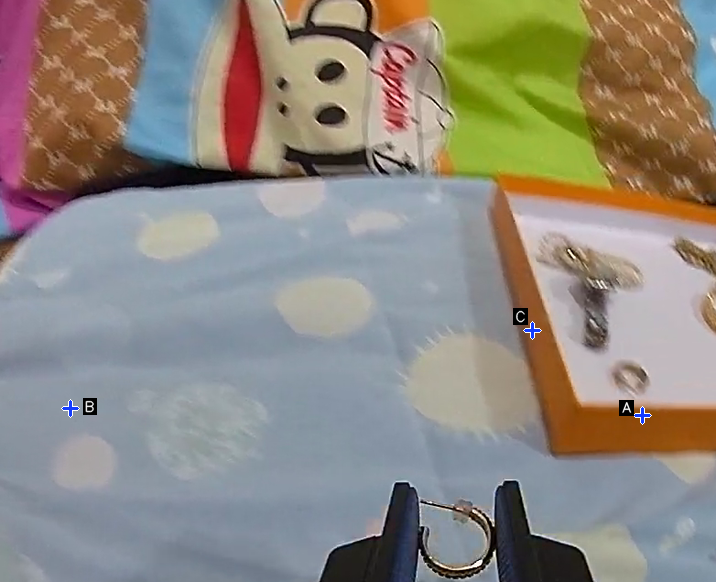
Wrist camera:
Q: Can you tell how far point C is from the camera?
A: 0.255 m
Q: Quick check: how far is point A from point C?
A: 0.071 m
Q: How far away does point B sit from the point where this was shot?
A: 0.223 m
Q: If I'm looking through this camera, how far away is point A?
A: 0.198 m
